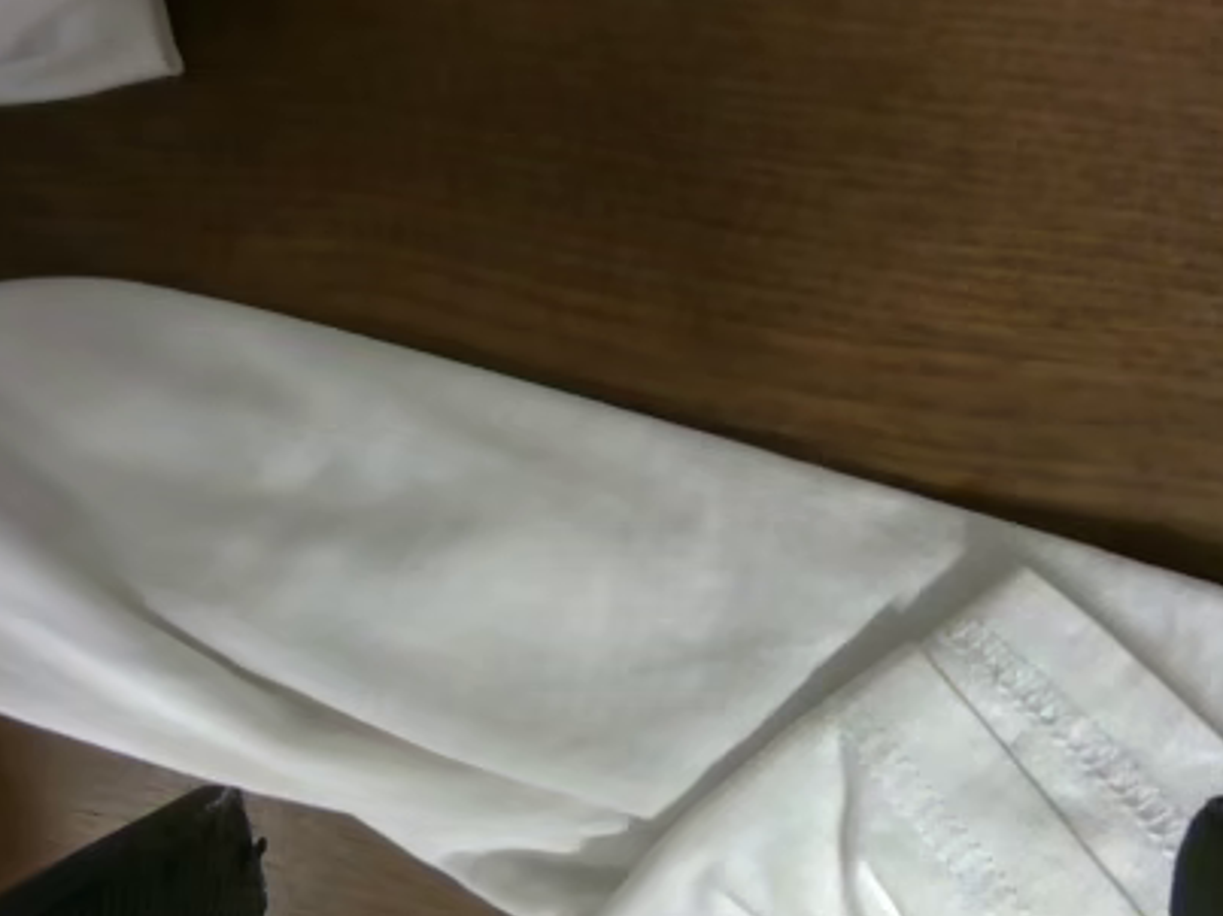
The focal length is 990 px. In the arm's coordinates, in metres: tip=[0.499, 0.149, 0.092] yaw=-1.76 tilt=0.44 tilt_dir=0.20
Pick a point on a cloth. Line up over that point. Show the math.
Cloth: pixel (708, 687)
Where the gripper would land: (808, 648)
Gap right in the picture ~ -0.020 m
Gap up in the picture ~ -0.009 m
Picture right, in the arm's axes = (cos(yaw), sin(yaw)) = (cos(-1.76), sin(-1.76)) = (-0.188, -0.982)
Picture up, in the arm's axes = (-sin(yaw), cos(yaw)) = (0.982, -0.188)
Move = gap right * picture right + gap up * picture up = -0.020 * (-0.188, -0.982) + (-0.009) * (0.982, -0.188) = (-0.005, 0.021) m
Target = tip + move = (0.499, 0.149) + (-0.005, 0.021) = (0.494, 0.170) m
Distance to move = sqrt((-0.005)**2 + 0.021**2) = 0.022 m
Lined up before moving (within 0.02 m)? 0.022 >= 0.02, so no
